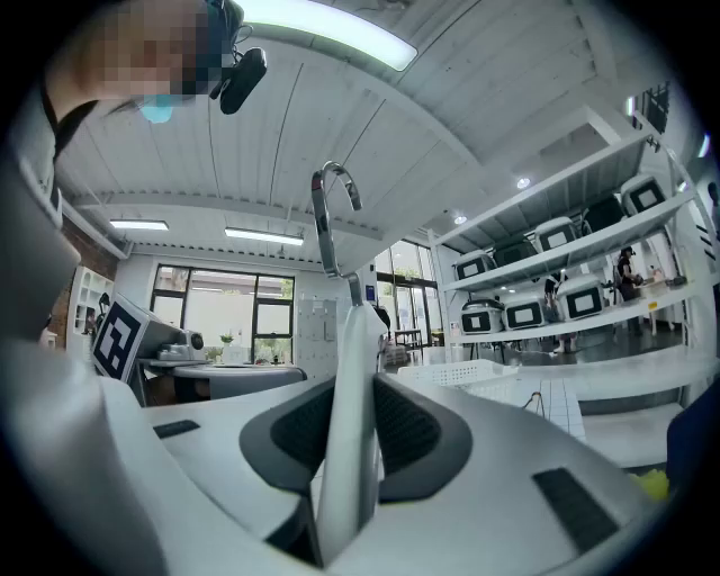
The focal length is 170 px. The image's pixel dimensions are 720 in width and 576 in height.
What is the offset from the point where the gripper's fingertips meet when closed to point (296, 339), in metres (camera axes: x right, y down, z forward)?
(-1.215, 0.977, 3.035)

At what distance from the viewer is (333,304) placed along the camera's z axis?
3.68 metres

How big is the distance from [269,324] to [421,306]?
4.44m

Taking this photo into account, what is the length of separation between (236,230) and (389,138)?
2.08m

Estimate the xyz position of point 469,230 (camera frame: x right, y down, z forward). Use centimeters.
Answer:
(90.2, -46.1, 120.3)

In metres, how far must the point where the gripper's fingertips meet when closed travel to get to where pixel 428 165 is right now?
2.22

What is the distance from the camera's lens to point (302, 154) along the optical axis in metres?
1.40

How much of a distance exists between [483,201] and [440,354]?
15.524ft

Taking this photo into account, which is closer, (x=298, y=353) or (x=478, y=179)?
(x=478, y=179)

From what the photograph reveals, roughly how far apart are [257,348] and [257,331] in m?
0.36

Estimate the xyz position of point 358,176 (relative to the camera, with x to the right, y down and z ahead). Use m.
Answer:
(-0.006, -1.268, 1.745)

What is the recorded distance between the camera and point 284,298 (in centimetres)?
371.9

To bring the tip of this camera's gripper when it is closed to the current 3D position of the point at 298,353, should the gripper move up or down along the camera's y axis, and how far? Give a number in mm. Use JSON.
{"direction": "down", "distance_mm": 1254}

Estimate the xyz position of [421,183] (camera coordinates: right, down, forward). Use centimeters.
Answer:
(78.8, -129.8, 188.3)

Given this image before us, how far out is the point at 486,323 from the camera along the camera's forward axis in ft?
3.38

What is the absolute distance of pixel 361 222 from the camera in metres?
2.62

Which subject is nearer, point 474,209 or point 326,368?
point 326,368

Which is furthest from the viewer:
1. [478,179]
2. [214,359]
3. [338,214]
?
[214,359]

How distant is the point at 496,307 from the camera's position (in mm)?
1028

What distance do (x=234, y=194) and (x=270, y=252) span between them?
66.20 inches

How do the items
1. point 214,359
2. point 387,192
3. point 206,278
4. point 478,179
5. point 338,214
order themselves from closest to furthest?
point 478,179 → point 387,192 → point 338,214 → point 214,359 → point 206,278

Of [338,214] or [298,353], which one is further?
[298,353]

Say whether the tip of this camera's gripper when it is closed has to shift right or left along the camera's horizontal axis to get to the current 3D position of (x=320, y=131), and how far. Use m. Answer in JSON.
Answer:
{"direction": "left", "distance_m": 0.340}

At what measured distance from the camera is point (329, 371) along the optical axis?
325.9 cm

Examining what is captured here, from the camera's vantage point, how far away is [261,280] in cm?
355.5

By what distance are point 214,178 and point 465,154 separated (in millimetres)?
2706

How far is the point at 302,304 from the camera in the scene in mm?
3335
